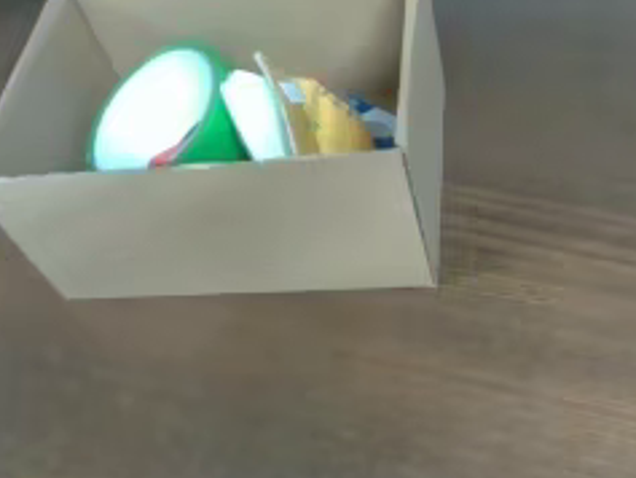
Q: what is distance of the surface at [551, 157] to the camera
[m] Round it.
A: 0.44 m
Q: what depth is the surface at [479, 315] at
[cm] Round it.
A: 40 cm
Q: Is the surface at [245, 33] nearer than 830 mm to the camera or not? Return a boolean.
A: True
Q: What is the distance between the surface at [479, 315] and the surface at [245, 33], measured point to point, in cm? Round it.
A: 20 cm
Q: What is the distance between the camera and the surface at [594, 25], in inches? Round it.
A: 19 in
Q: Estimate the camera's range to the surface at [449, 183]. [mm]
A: 447 mm
